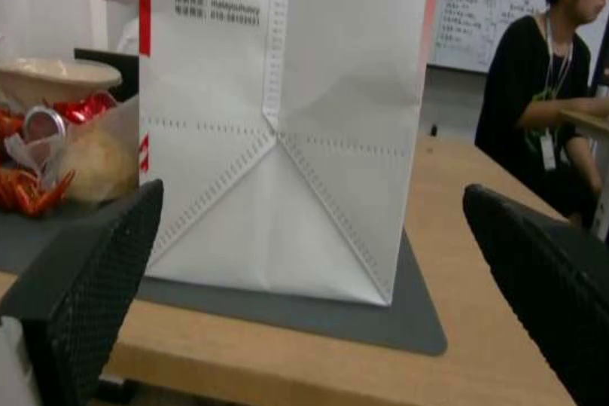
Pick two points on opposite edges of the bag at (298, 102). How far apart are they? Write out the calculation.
Real size: about 18.6 cm
Edges: (140, 100), (419, 104)
Size in the image = sqrt((419 - 140)^2 + (104 - 100)^2) = 279 px
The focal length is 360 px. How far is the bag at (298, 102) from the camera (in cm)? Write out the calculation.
Distance from the camera = focal length * real size / size in the image = 360 * 18.6 / 279 = 24.0 cm
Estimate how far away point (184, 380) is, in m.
0.21
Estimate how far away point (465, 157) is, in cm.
65.7
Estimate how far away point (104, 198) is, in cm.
36.5
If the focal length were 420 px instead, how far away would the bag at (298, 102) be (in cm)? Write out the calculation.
Distance from the camera = focal length * real size / size in the image = 420 * 18.6 / 279 = 28.0 cm
